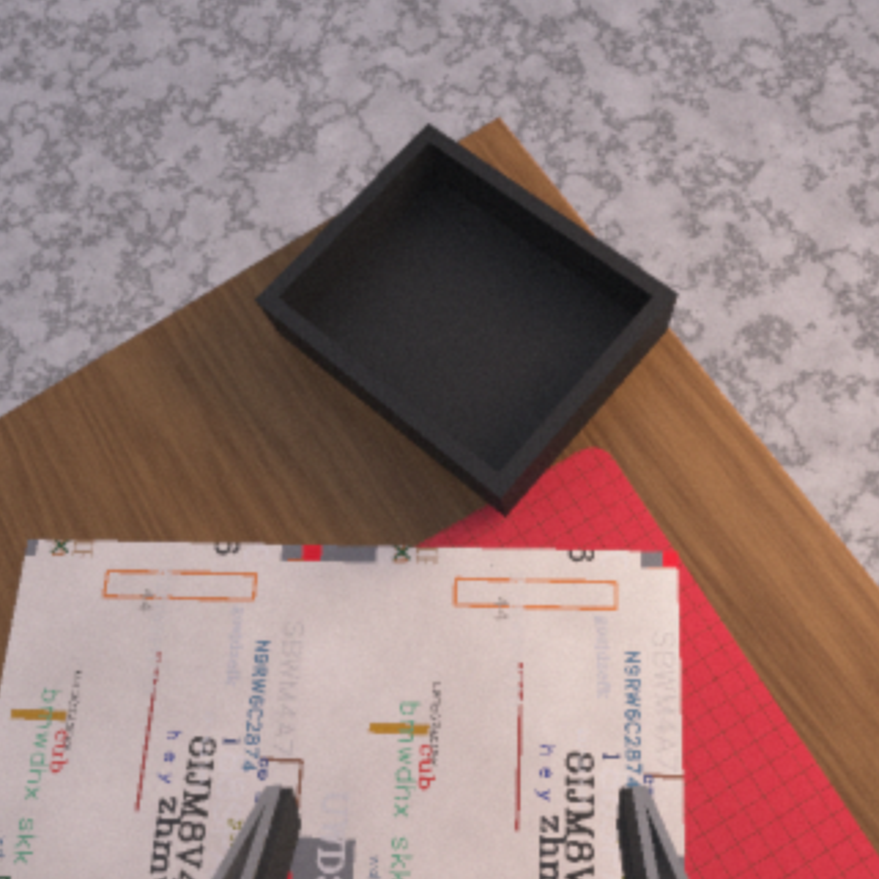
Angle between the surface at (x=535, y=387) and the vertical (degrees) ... 90
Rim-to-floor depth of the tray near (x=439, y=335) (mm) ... 25
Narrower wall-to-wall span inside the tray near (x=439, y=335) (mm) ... 102
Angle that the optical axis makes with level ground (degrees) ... 68
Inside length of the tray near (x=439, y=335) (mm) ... 130
